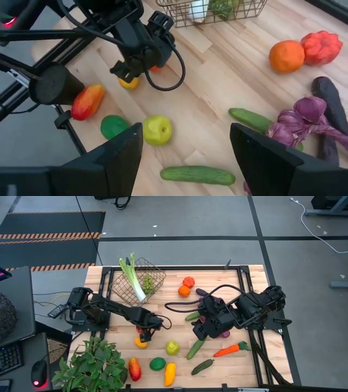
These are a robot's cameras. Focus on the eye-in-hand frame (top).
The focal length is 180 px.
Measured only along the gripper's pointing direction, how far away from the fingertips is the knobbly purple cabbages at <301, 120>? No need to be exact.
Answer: 21 cm
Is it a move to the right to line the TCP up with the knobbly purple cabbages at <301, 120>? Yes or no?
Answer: Yes
